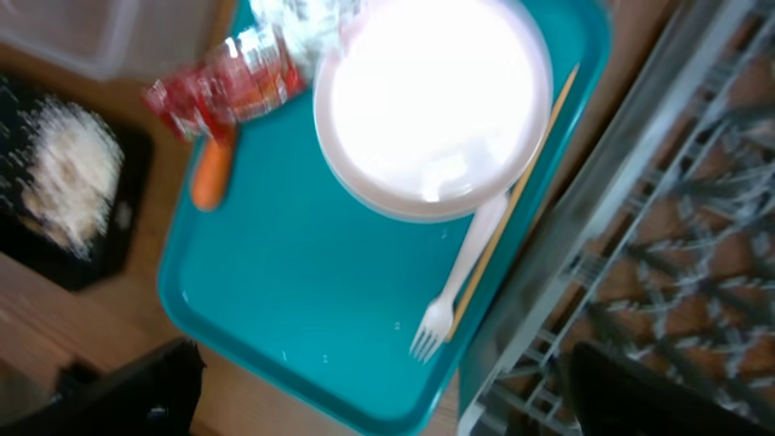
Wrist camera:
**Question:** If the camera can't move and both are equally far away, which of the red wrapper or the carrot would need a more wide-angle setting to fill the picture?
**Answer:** the red wrapper

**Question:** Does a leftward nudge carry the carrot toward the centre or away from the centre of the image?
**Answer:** away from the centre

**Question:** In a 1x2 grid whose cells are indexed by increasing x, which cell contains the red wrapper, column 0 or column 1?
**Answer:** column 0

